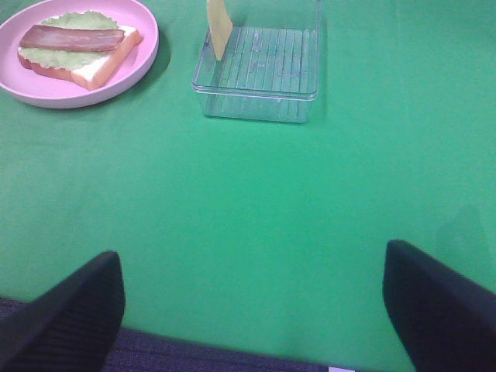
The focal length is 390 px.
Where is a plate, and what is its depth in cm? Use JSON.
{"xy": [32, 88], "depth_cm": 46.8}
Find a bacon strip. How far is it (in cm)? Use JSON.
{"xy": [42, 36], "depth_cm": 48.6}
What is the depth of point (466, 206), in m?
0.374
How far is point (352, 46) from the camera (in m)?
0.515
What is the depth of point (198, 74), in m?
0.422
